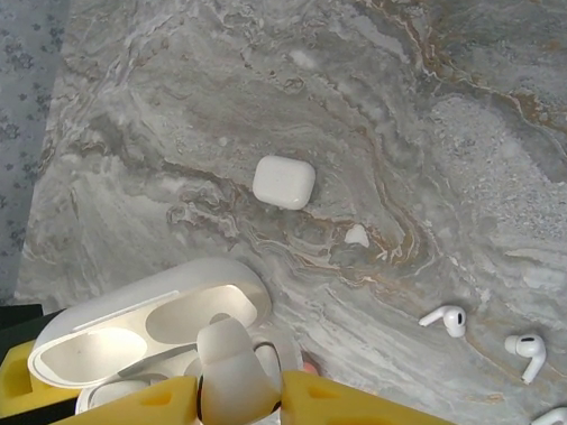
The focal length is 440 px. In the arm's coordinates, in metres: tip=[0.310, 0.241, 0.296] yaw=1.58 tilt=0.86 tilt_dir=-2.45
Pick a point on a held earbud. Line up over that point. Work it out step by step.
Held earbud: pixel (234, 376)
Going straight down, the gripper lands at: (239, 393)
Offset right in the image ≈ 0.004 m
Offset up in the image ≈ 0.005 m
Image right, in the arm's axes = (cos(yaw), sin(yaw)) = (cos(1.58), sin(1.58)) = (-0.009, 1.000)
Image up, in the arm's axes = (-sin(yaw), cos(yaw)) = (-1.000, -0.009)
Move = offset right · image right + offset up · image up = 0.004 · (-0.009, 1.000) + 0.005 · (-1.000, -0.009) = (-0.005, 0.004) m
New position = tip + move = (0.310, 0.241) + (-0.005, 0.004) = (0.305, 0.245) m
Length of the move = √((-0.005)² + 0.004²) = 0.006 m
Lined up before moving (within 0.02 m)? 0.006 < 0.02, so yes
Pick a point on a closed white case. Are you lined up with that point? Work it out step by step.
Closed white case: pixel (283, 181)
Going straight down, the gripper lands at: (239, 393)
Offset right in the image ≈ -0.132 m, ignoring height (the point only appears right of the landing spot because of the viewpoint)
Offset up in the image ≈ 0.133 m
Image right, in the arm's axes = (cos(yaw), sin(yaw)) = (cos(1.58), sin(1.58)) = (-0.009, 1.000)
Image up, in the arm's axes = (-sin(yaw), cos(yaw)) = (-1.000, -0.009)
Move = offset right · image right + offset up · image up = -0.132 · (-0.009, 1.000) + 0.133 · (-1.000, -0.009) = (-0.132, -0.133) m
New position = tip + move = (0.310, 0.241) + (-0.132, -0.133) = (0.178, 0.108) m
Length of the move = √((-0.132)² + (-0.133)²) = 0.187 m
Lined up (within 0.02 m)? 0.187 ≥ 0.02, so no
